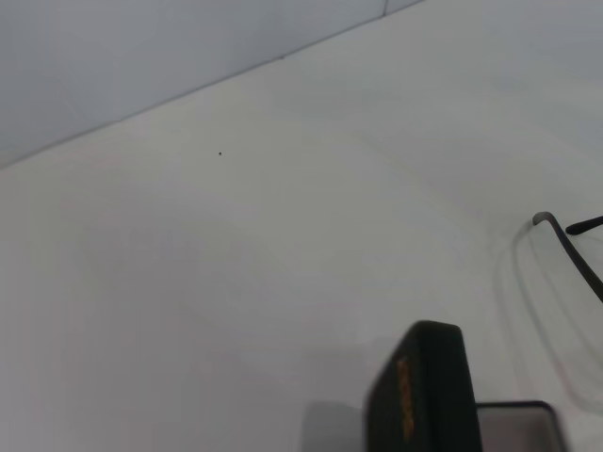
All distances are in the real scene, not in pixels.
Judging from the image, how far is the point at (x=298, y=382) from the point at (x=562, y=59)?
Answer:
0.434 meters
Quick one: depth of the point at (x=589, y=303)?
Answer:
0.329 meters
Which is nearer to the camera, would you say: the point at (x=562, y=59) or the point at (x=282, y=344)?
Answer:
The point at (x=282, y=344)
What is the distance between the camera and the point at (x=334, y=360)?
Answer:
0.285 meters
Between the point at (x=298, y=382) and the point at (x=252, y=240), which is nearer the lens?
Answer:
The point at (x=298, y=382)
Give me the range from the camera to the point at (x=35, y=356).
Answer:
0.270 meters
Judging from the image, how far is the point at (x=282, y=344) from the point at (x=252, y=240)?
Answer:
0.073 meters
